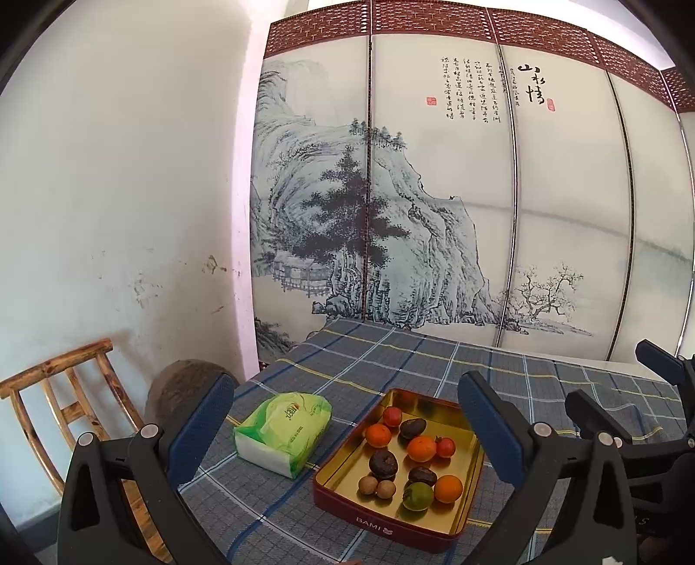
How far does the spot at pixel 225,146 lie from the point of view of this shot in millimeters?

898 millimetres.

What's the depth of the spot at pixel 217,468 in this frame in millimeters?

281 millimetres.

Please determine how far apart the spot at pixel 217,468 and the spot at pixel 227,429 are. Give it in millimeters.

87 millimetres.

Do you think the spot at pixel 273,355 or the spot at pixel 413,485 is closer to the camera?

The spot at pixel 413,485.

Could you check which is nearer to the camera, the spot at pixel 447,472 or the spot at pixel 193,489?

The spot at pixel 193,489.

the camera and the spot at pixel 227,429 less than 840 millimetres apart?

Yep.

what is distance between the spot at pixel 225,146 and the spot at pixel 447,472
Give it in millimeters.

1229 millimetres.

